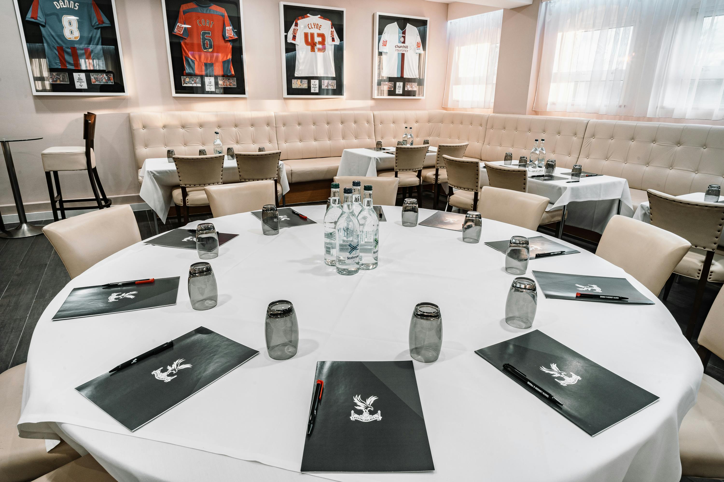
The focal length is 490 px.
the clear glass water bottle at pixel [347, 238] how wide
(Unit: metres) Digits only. 0.062
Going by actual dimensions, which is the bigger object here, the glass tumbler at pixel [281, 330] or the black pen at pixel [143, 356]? black pen
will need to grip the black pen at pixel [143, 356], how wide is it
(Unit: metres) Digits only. 0.009
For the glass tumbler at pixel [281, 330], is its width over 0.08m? no
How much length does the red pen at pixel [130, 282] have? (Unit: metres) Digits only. 0.129
